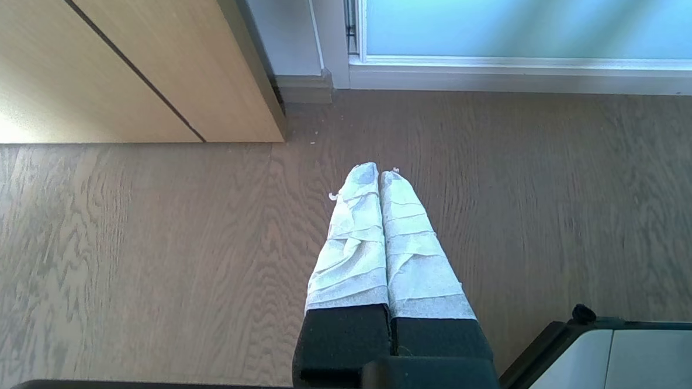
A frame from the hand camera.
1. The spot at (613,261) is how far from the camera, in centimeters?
It's about 65.6 cm away.
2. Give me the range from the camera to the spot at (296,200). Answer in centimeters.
Somewhere near 70.1 cm.
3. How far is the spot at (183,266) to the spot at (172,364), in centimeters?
Roughly 16.1 cm in a straight line.
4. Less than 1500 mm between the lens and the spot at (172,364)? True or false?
True.
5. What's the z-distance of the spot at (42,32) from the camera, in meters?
0.424 m.
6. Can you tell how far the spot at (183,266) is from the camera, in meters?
0.670 m or so.
